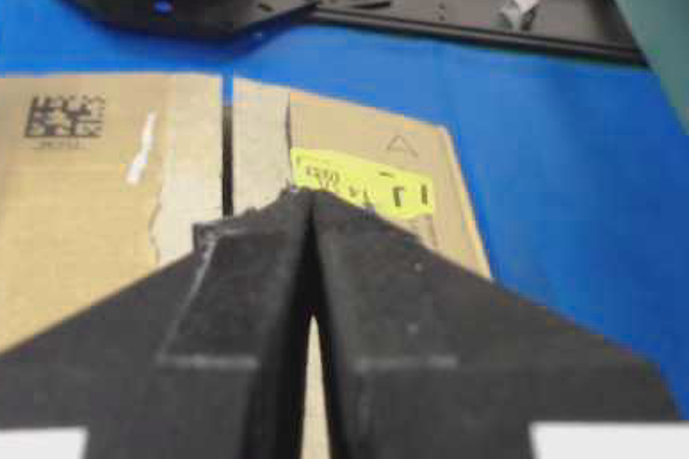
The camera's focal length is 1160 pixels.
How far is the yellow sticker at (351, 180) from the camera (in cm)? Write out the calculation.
Actual span ≈ 6.0 cm
Endpoints: (293, 165), (435, 204)
Span in pixels = √((435 − 293)² + (204 − 165)²) = 147 px
Distance = focal length × actual span / span in pixels = 1160 × 6.0 / 147 = 47.3 cm
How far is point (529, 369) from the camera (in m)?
0.096
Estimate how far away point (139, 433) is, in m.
0.086
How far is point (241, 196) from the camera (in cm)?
43.9
